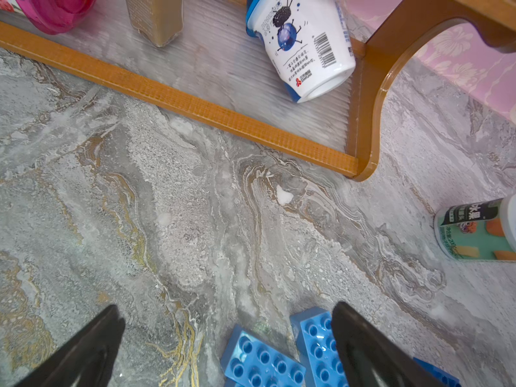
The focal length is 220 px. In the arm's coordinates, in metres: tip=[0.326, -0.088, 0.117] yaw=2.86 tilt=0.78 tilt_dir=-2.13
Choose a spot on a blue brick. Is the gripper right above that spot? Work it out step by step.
Blue brick: pixel (254, 364)
Where the gripper would land: (196, 284)
Offset right in the image ≈ 0.045 m
Offset up in the image ≈ -0.055 m
Image right, in the arm's axes = (cos(yaw), sin(yaw)) = (cos(2.86), sin(2.86)) = (-0.961, 0.278)
Image up, in the arm's axes = (-sin(yaw), cos(yaw)) = (-0.278, -0.961)
Move = offset right × image right + offset up × image up = 0.045 × (-0.961, 0.278) + (-0.055) × (-0.278, -0.961) = (-0.028, 0.065) m
Target = tip + move = (0.326, -0.088) + (-0.028, 0.065) = (0.298, -0.023) m
Distance to move = √((-0.028)² + 0.065²) = 0.071 m
Lined up (within 0.02 m)? 0.071 ≥ 0.02, so no
